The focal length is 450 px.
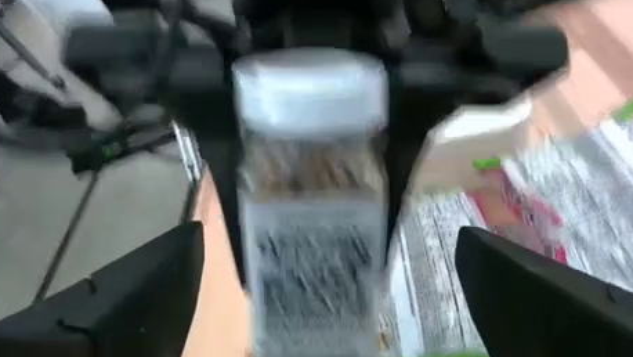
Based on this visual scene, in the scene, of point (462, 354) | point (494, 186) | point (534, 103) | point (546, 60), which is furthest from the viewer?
point (534, 103)

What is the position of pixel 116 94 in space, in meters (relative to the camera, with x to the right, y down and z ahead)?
(-0.078, -0.033, 0.169)

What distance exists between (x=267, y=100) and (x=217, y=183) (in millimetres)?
52

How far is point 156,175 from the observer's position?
2320 mm

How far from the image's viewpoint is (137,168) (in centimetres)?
244.3

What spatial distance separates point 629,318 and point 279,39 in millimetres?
128

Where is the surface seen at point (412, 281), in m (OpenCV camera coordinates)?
(0.053, 0.057, 0.253)

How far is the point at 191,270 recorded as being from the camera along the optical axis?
95 mm

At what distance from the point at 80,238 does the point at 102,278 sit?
96.27 inches

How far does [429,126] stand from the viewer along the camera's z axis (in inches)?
6.36

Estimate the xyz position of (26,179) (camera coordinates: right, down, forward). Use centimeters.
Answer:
(-196.0, 0.5, 291.8)

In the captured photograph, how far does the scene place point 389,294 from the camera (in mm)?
253

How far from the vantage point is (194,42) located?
156mm

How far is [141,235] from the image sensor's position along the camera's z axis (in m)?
2.030

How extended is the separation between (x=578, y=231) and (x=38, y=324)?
10.12 inches

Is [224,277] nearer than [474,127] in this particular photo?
No

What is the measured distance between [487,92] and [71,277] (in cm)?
226.5

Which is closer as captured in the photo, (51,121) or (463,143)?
(463,143)

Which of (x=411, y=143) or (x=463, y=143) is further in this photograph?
(x=463, y=143)

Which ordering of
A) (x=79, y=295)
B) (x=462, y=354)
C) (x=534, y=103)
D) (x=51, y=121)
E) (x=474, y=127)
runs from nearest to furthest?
(x=79, y=295), (x=462, y=354), (x=474, y=127), (x=534, y=103), (x=51, y=121)

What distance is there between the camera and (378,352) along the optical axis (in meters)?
0.155

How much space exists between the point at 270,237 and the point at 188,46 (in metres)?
0.075

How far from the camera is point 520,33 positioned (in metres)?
0.156
